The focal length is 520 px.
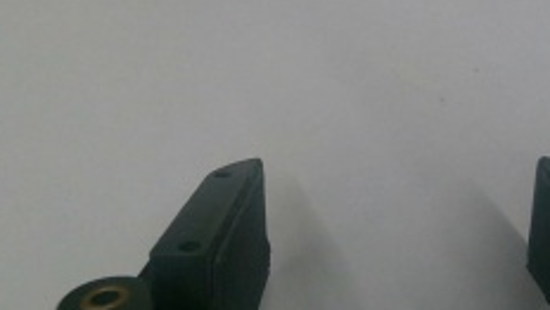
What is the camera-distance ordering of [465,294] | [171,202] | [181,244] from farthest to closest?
[171,202]
[465,294]
[181,244]

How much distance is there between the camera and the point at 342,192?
0.118 m

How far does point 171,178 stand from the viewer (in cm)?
12.8

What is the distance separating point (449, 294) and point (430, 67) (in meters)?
0.060

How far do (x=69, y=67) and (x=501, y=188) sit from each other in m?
0.119

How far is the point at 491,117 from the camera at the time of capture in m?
0.120

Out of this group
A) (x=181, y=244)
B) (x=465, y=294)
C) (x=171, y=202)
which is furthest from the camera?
(x=171, y=202)

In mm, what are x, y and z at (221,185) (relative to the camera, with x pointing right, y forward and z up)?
(-8, 84, -5)

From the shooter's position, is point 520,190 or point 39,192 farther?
point 39,192

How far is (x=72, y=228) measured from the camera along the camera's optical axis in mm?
126

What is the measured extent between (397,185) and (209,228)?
5.7cm

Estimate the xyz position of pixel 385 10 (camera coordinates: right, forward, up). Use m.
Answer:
(0.031, 0.143, 0.041)

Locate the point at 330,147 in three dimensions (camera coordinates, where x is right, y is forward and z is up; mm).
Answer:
(14, 124, 2)

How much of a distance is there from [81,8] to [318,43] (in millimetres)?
74

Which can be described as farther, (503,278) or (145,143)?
(145,143)

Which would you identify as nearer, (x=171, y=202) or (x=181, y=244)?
(x=181, y=244)

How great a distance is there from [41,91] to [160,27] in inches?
1.42

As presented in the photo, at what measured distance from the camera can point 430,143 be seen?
0.120m

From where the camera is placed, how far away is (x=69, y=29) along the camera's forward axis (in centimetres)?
16.1

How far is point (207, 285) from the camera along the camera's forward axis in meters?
0.066

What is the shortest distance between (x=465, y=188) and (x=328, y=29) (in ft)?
0.196

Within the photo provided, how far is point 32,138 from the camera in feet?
0.467

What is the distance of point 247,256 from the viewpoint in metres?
0.082
